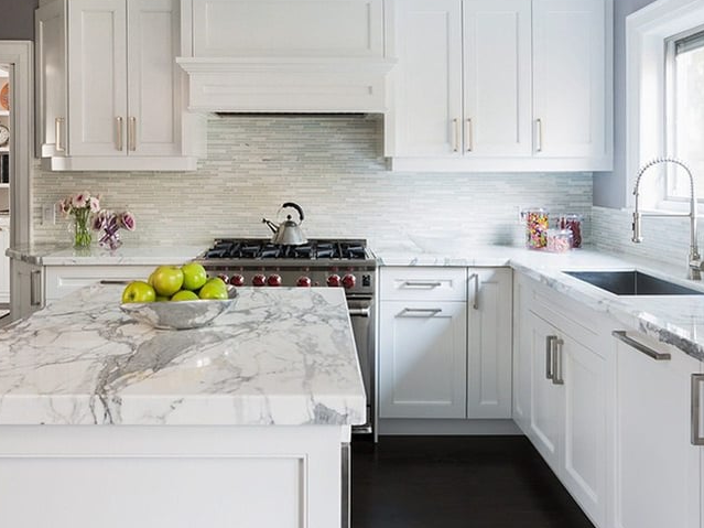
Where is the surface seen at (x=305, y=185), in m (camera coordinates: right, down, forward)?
(-0.26, -0.45, 4.36)

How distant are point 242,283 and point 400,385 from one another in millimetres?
928

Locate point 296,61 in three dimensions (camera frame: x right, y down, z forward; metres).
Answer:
(-0.28, -1.02, 3.82)

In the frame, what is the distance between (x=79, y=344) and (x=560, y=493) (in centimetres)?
222

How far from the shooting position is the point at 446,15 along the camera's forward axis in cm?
394

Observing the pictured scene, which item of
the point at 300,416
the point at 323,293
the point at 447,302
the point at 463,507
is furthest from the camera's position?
the point at 447,302

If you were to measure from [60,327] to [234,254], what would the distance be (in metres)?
2.03

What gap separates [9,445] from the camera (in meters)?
1.28

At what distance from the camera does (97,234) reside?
4.36m

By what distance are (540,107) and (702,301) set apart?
1.87 metres

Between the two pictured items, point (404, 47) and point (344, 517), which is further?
point (404, 47)

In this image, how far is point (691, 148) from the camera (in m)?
3.46

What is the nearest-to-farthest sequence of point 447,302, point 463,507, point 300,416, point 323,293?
point 300,416 < point 323,293 < point 463,507 < point 447,302

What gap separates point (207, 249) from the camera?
4085 millimetres

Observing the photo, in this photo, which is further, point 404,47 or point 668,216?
point 404,47

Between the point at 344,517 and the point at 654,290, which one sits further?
the point at 654,290

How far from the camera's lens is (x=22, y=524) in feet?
4.24

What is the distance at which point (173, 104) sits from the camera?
3989 mm

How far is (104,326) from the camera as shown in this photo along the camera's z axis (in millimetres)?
1839

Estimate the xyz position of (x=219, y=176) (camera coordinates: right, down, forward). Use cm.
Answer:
(-76, -50, 436)

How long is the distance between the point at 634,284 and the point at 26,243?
10.8 ft

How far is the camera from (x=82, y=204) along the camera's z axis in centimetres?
412

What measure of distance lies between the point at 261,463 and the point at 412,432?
269 cm
